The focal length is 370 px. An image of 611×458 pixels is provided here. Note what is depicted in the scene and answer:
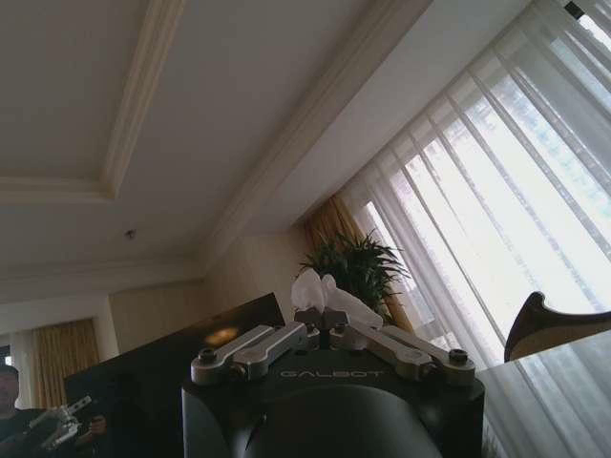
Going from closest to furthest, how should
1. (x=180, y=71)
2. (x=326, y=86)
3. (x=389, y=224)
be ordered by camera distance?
(x=180, y=71) < (x=326, y=86) < (x=389, y=224)

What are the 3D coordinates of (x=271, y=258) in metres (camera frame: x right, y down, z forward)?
(-0.258, 0.226, 3.200)

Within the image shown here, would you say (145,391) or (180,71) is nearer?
(180,71)

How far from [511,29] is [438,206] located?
116.9 centimetres

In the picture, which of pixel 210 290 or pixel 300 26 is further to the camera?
pixel 210 290

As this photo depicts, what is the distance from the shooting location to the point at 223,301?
337.4 centimetres

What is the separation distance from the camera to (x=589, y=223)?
1.998m

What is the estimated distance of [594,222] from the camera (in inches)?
78.11

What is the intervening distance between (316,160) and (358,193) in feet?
2.486

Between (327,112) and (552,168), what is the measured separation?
133.4 cm

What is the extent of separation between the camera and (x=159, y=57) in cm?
167.9

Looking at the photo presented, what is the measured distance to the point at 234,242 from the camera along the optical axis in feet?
10.510

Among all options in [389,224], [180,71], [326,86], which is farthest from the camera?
[389,224]

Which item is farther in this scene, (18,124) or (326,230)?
(326,230)

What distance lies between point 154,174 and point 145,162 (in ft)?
0.471

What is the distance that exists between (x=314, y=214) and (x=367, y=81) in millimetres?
1558

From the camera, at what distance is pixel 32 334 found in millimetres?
3253

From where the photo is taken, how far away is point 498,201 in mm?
2354

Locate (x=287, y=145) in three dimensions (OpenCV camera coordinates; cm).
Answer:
(-9.6, -59.0, 256.0)

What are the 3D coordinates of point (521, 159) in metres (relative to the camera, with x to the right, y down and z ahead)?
(1.327, -0.435, 2.244)

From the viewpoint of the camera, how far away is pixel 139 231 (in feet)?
9.548

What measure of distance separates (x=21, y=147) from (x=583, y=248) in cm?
306.1

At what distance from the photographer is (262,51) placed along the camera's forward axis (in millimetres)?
1899
